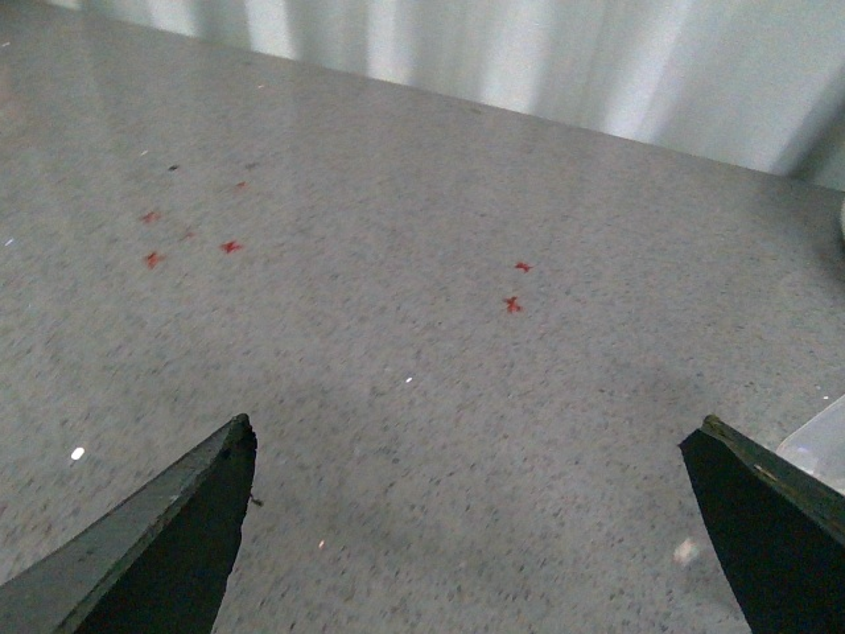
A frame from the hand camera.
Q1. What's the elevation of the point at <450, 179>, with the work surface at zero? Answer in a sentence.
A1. Its height is 0.000 m.

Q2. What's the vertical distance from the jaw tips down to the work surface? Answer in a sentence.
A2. I'd estimate 0.159 m.

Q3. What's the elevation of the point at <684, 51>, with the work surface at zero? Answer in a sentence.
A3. Its height is 0.102 m.

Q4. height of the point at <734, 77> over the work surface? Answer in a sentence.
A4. It's 0.088 m up.

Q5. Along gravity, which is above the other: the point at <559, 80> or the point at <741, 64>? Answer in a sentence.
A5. The point at <741, 64> is higher.

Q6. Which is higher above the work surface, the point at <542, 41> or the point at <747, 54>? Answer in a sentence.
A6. It's the point at <747, 54>.

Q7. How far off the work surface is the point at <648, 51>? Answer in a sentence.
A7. Its height is 0.094 m.

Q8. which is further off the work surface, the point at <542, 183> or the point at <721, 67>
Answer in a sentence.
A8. It's the point at <721, 67>.

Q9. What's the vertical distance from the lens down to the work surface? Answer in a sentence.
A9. The camera is at 0.244 m.

